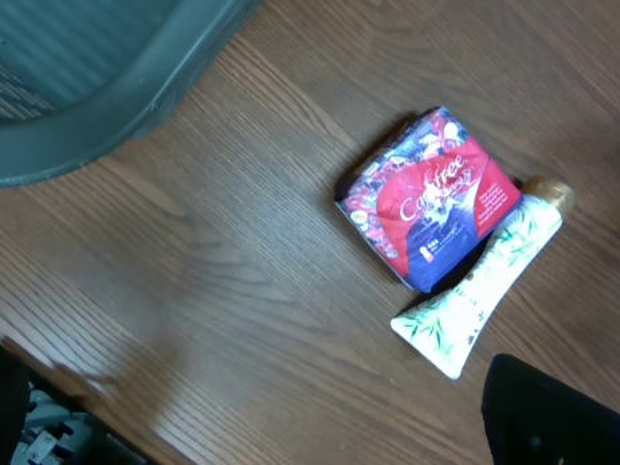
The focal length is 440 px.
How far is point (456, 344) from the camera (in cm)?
39.8
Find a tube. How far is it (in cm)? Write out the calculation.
Pixel: (442, 324)
Edge pixels: (422, 352), (564, 184)
Size in pixels = sqrt((564 - 422)**2 + (352 - 184)**2) = 220 px
Actual size ~ 21.5 cm
Depth = focal length * actual size / size in pixels = 440 * 21.5 / 220 = 43.0 cm
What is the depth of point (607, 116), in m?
0.461
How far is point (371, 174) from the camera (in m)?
0.377
